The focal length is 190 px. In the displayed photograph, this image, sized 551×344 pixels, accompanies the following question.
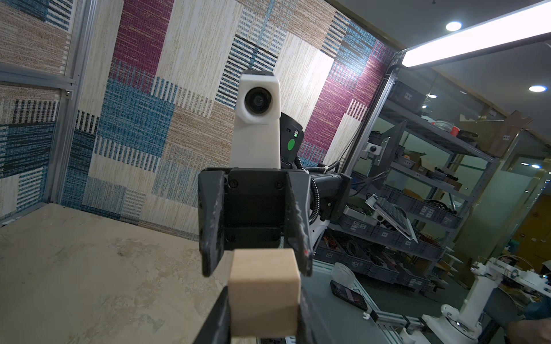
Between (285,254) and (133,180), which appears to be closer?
(285,254)

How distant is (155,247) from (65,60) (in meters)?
0.60

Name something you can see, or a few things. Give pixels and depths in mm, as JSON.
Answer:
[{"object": "cube", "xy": [264, 294], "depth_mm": 78}]

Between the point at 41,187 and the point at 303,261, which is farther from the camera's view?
the point at 41,187

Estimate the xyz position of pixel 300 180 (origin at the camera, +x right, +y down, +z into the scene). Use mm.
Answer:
(29, 11, 157)

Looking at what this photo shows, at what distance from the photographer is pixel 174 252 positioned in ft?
2.17

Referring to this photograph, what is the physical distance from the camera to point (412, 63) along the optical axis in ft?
2.19

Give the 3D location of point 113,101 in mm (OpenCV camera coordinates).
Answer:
(-501, -200, 642)

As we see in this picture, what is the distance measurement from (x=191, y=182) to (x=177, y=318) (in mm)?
406

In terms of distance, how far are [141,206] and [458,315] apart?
128.8 centimetres

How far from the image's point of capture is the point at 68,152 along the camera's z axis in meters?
0.66

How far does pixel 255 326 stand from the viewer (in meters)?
0.08

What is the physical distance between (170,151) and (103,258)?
35.5 cm

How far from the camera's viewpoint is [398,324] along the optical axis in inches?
29.43

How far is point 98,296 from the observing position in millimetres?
450

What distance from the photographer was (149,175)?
0.72 metres

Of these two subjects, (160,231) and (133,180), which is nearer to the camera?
(133,180)

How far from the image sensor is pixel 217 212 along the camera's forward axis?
12.2 centimetres
